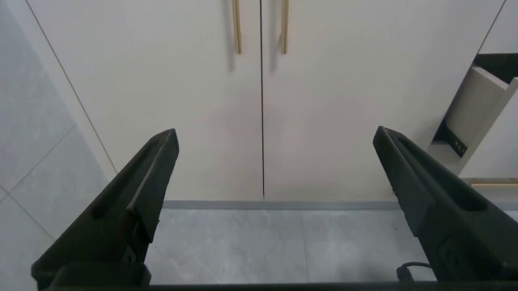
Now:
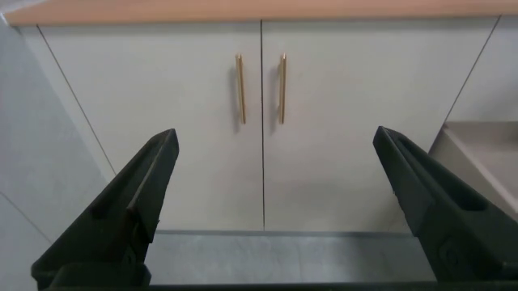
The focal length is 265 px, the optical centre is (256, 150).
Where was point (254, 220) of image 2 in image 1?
[253, 191]
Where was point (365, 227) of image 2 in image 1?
[377, 196]
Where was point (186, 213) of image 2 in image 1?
[176, 180]
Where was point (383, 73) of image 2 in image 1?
out of view
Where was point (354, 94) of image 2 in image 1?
[369, 18]
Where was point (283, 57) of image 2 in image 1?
out of view
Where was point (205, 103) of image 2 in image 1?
[194, 30]
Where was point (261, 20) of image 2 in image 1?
out of view
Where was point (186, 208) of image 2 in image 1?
[176, 172]
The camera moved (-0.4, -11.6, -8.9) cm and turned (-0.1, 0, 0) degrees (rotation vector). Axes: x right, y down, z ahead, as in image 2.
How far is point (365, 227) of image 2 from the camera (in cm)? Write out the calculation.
In image 1: (377, 196)
Lens distortion: small
Corrected for the turn = (377, 196) rotated by (0.1, 0, 0) degrees = (377, 196)
Parallax in y = 196 − 227 = -31 px
Pixels from centre = 196 − 150 = 46 px
Depth = (focal length × move down − pixels from centre × move ahead) ÷ parallax = (265 × (-11.6) − 46 × (-8.9)) ÷ (-31) = (-3074 − (-409.4)) ÷ (-31) = -2664.6 ÷ (-31) = 86.0 cm
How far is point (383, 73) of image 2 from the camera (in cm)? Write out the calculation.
In image 1: out of view, so can't triangulate
Depth by eye ≈ 51.0 cm
